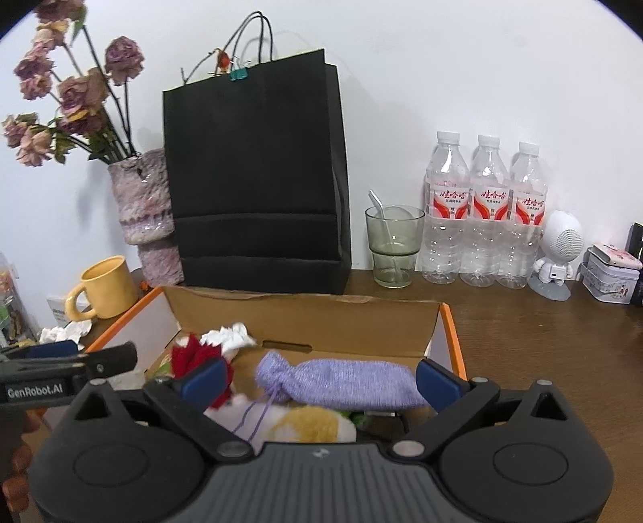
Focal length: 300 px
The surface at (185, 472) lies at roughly 4.5 cm from the camera.
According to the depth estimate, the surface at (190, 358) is 19.2 cm from the camera.
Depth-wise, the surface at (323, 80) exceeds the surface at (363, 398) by 6.1 cm.
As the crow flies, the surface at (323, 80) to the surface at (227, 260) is 27.1 cm.
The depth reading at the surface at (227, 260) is 41.2 cm.
